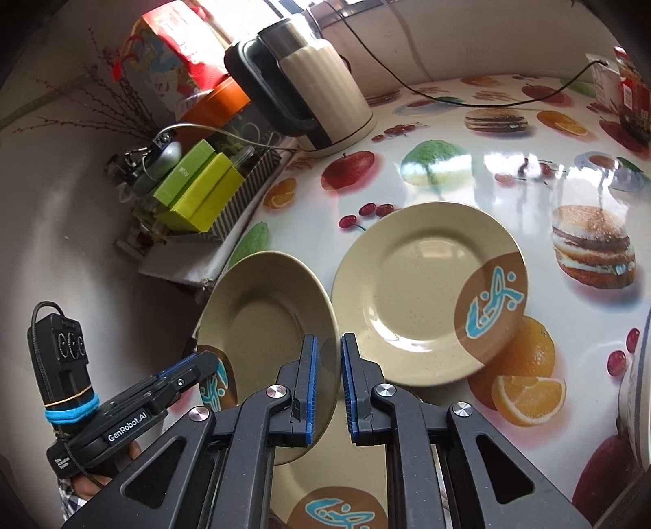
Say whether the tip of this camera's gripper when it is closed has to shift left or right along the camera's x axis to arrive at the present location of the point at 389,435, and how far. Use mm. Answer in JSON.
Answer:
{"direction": "right", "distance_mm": 19}

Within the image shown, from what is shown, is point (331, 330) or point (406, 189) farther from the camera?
point (406, 189)

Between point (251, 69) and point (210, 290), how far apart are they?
342 mm

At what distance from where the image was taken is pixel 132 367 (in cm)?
78.8

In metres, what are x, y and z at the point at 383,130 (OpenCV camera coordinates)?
(0.092, -0.229, 0.338)

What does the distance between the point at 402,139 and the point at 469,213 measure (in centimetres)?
19.0

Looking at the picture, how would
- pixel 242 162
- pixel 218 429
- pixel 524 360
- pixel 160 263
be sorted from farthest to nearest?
pixel 160 263 > pixel 242 162 > pixel 524 360 > pixel 218 429

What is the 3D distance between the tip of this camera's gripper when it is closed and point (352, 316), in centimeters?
6.1

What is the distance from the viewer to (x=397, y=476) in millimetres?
44

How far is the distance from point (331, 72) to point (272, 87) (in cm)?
8.8

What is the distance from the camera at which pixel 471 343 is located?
131 mm

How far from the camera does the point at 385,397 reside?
0.07 meters

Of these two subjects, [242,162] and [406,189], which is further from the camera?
[242,162]

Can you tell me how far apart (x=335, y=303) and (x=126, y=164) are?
55.1cm

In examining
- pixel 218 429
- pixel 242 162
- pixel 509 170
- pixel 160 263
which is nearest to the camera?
pixel 218 429

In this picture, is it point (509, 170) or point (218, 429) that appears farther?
point (509, 170)

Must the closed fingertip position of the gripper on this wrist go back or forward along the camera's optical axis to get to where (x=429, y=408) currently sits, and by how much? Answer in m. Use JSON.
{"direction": "back", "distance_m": 0.057}

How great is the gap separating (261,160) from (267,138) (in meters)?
0.13

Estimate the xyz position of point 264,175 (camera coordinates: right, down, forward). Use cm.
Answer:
(-12.2, -20.0, 46.1)

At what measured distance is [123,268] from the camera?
76.5 cm

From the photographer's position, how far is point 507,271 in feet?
0.45

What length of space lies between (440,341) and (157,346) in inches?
44.44

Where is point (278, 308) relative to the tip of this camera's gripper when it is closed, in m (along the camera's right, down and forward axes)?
(-0.032, -0.015, 0.034)

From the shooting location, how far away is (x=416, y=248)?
0.639 feet

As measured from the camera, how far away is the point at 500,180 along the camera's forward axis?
18.7 centimetres

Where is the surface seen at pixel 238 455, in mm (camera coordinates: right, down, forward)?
(-23, 46, 50)

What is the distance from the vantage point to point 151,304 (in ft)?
2.87
